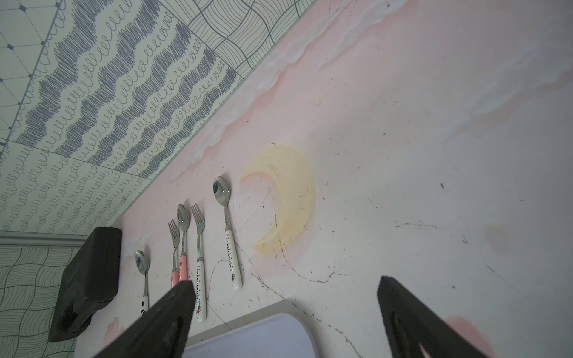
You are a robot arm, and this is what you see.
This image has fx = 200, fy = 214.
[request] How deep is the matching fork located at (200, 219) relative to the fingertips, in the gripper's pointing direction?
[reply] about 24.7 cm
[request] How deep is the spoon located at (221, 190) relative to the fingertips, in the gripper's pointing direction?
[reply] about 23.8 cm
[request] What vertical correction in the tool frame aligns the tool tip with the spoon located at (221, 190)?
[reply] down 9.0 cm
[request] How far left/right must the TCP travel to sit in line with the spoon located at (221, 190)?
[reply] left 11.0 cm
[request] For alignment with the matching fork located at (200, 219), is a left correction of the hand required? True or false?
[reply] true
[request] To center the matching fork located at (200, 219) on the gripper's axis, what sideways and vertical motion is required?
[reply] left 16.4 cm, down 15.5 cm
